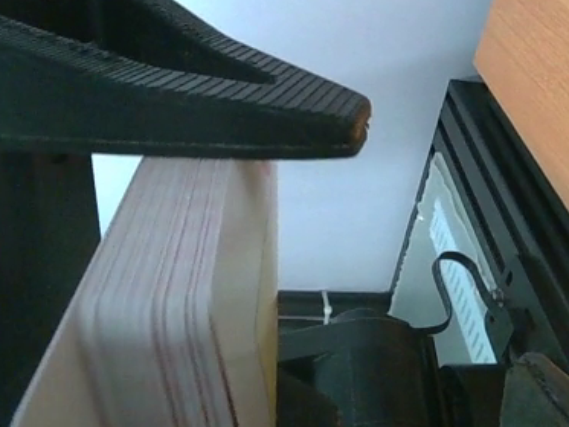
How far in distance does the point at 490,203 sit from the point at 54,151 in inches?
15.04

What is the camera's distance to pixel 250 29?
0.494 metres

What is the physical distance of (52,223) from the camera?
0.452ft

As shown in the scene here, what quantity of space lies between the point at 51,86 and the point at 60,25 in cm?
3.6

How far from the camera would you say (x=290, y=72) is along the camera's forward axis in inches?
3.77

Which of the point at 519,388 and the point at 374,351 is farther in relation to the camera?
the point at 374,351

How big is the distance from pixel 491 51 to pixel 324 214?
0.269 m

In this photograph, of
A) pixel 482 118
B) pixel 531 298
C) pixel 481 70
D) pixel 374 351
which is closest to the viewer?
pixel 374 351

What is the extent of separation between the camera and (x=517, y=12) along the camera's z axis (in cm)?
37.7

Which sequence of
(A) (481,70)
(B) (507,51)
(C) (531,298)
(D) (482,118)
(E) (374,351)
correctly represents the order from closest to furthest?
(E) (374,351) → (C) (531,298) → (B) (507,51) → (A) (481,70) → (D) (482,118)

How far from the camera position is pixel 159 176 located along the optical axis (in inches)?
3.13

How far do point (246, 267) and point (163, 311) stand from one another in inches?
0.84

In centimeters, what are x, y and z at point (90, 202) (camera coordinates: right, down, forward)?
(-4.6, -0.3, 15.0)

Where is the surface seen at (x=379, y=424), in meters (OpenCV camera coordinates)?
(0.041, 0.090, 0.259)

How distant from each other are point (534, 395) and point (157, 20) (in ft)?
0.282

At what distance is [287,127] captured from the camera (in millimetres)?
82

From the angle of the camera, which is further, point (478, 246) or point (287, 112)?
point (478, 246)

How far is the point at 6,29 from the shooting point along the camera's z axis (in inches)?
3.16

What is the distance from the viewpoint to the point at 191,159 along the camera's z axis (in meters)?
0.084

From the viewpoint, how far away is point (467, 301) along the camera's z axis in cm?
44.1

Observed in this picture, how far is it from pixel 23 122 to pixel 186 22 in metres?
0.038

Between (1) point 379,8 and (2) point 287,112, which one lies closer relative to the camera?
(2) point 287,112

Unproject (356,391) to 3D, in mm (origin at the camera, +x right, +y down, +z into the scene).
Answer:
(32, 79, 271)
